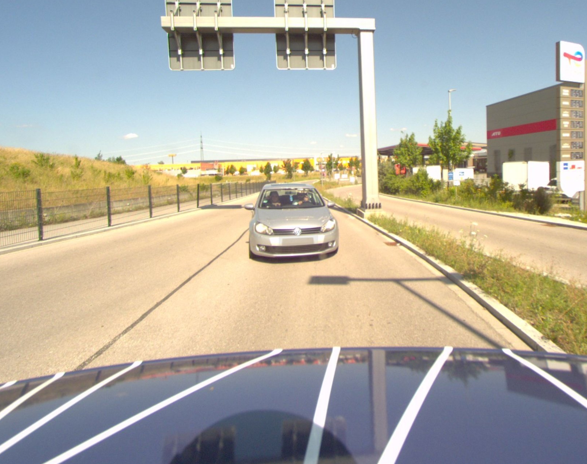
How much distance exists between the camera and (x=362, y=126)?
38.6 ft

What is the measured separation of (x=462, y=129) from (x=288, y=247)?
17.0m

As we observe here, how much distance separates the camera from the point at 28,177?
23.1 meters

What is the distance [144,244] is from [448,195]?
17.6 meters

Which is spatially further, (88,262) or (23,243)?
(23,243)

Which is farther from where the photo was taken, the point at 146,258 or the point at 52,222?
the point at 52,222

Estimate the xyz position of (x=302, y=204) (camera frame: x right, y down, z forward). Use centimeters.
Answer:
(29, -70, 807)

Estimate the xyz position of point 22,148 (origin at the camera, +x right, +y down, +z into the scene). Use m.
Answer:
(-25.74, -8.40, 35.05)

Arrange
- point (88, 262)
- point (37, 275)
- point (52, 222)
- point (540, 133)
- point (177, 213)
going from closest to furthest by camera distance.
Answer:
point (37, 275) → point (88, 262) → point (52, 222) → point (177, 213) → point (540, 133)

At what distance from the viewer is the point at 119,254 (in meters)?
8.54

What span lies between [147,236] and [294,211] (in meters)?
5.37

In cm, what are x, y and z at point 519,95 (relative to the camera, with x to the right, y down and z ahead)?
(2373, -1404, 3007)

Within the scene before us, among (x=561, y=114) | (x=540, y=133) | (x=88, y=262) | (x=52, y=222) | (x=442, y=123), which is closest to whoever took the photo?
(x=88, y=262)

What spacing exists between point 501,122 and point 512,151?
3.90 meters

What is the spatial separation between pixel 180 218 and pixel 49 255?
718cm

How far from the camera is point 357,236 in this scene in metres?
9.60

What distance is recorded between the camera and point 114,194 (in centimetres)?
2687

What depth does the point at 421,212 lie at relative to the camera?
1492 centimetres

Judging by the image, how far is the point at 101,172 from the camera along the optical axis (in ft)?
111

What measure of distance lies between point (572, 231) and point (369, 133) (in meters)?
7.03

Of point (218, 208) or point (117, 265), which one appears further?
point (218, 208)

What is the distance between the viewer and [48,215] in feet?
51.3

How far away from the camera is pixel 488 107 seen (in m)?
35.4
